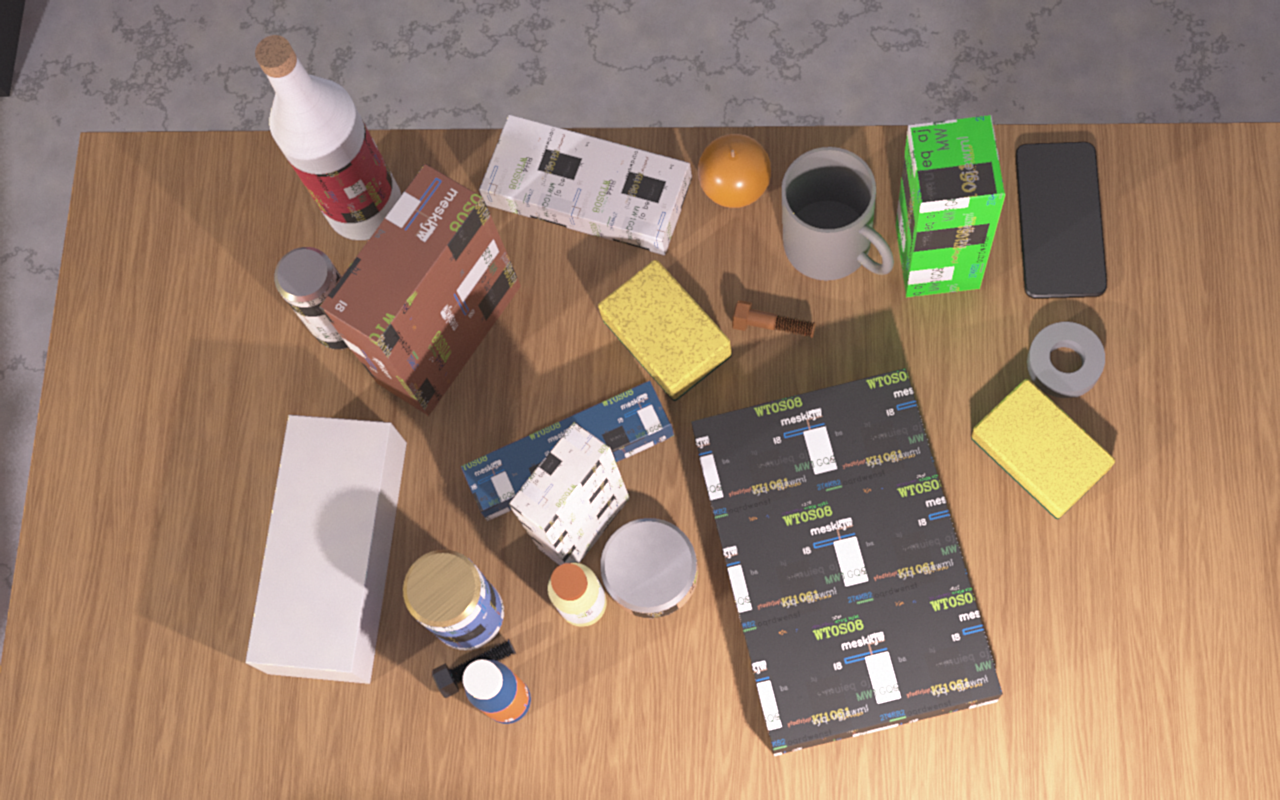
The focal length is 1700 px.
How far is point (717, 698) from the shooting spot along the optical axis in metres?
1.488

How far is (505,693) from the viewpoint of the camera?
4.611 ft

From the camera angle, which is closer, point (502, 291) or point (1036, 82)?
point (502, 291)

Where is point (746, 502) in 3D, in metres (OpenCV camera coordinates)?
(0.093, 0.090, 1.488)

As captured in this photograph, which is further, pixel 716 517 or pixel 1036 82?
pixel 1036 82

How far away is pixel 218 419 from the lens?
161.1 centimetres

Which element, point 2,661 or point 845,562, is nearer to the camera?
point 845,562

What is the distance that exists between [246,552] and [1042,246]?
790 millimetres

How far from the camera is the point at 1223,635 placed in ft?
4.806

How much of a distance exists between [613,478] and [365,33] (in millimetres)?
1539

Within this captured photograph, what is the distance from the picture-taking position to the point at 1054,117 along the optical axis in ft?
8.600

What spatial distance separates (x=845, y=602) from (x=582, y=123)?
1407 mm

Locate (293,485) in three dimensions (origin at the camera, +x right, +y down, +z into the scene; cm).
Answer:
(-30.9, 7.6, 151.3)

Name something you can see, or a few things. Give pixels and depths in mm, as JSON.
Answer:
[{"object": "bottle", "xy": [496, 691], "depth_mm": 1386}, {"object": "box", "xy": [844, 563], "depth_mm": 1464}]

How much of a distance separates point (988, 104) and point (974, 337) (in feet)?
3.829

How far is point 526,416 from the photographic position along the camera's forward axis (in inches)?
62.34

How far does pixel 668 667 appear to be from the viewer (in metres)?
1.500

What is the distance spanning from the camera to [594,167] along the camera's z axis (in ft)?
5.296
